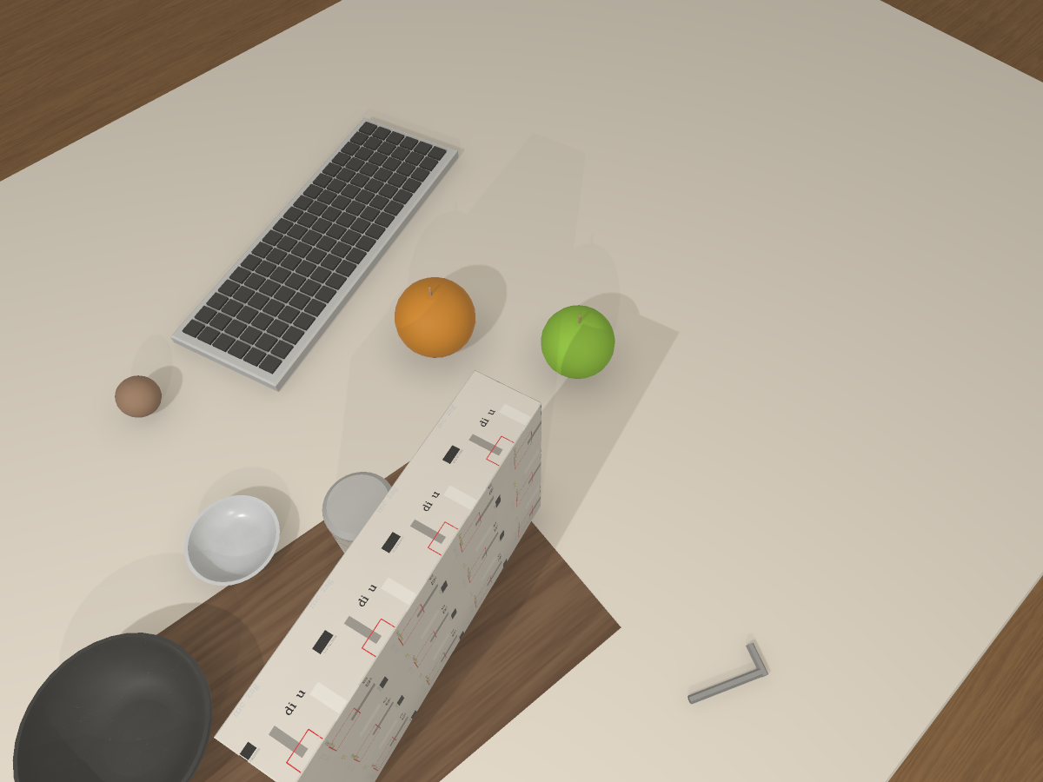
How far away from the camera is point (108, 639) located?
59.7 centimetres

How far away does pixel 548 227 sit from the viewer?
86.2 centimetres

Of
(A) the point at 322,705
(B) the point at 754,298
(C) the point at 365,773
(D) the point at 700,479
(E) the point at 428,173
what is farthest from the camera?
(E) the point at 428,173

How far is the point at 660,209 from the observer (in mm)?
872

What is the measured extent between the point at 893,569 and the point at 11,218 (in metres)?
0.98

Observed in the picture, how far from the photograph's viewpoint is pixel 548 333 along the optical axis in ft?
2.38

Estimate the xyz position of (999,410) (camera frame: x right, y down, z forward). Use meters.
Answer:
(0.452, 0.019, 0.736)

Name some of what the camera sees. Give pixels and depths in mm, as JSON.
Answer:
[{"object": "box", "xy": [397, 597], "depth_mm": 466}]

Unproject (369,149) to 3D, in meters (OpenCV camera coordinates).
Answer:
(-0.176, -0.281, 0.905)

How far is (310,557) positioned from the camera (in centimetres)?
67.5

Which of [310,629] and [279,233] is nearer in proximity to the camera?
[310,629]

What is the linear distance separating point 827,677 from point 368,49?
0.91 m

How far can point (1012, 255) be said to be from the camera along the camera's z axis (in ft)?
2.73

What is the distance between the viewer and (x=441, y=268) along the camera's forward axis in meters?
0.84

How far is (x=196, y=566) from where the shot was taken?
0.66m

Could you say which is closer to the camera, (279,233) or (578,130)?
(279,233)

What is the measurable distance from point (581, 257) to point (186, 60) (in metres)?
1.60

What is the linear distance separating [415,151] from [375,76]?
16.6 centimetres
